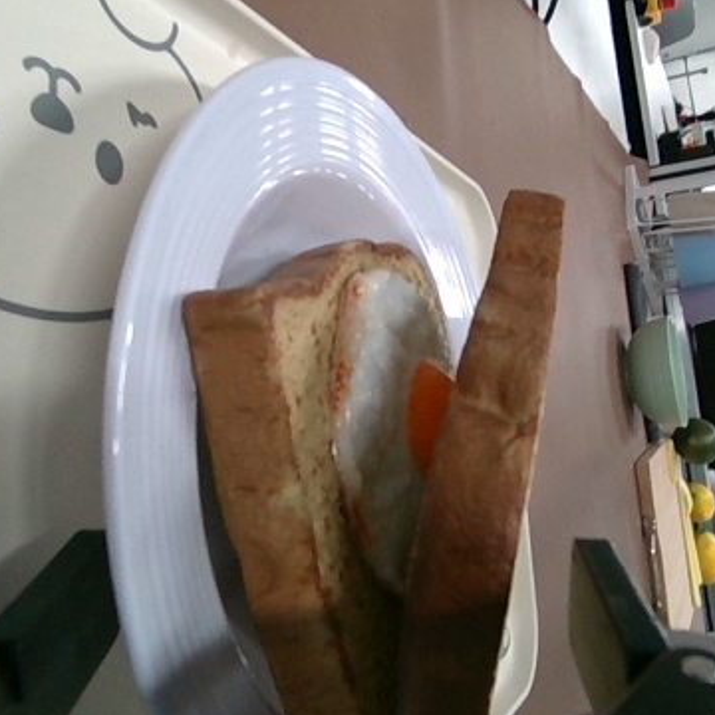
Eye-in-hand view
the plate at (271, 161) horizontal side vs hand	Left.
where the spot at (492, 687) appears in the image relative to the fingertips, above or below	Below.
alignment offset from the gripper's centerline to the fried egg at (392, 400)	10mm right, 32mm up.
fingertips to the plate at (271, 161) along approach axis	27mm.
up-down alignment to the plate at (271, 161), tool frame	90mm up.
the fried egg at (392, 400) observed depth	193mm.
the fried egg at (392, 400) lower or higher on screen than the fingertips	Higher.
